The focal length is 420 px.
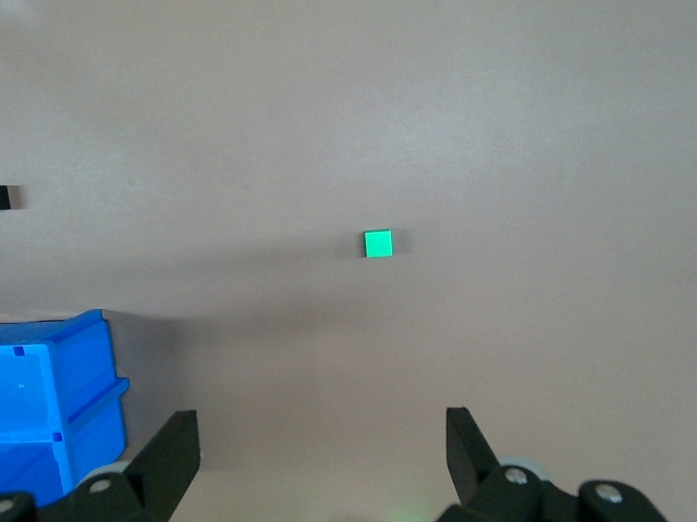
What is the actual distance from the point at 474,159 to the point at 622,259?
10.28 inches

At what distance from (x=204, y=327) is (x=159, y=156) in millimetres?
266

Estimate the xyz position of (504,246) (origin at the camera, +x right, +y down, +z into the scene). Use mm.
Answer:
(222, -24, 609)

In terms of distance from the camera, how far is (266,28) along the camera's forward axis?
1.862 feet

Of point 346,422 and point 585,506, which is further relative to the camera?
point 346,422

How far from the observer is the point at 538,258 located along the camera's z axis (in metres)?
0.610

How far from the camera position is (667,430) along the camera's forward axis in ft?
2.134

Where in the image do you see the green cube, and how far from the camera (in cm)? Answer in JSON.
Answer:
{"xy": [379, 243], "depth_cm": 59.1}

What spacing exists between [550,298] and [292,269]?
385 mm

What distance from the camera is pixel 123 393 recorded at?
68.6cm

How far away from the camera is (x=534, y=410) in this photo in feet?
2.150

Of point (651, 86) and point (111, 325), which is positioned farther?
point (111, 325)

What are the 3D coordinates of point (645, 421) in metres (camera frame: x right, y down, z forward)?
(0.458, 0.248, 0.650)

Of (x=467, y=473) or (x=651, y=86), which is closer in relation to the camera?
(x=467, y=473)

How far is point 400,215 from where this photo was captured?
60.8cm

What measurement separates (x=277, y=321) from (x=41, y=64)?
19.53 inches

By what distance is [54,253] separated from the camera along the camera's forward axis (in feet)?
2.120

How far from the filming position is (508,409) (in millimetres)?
657
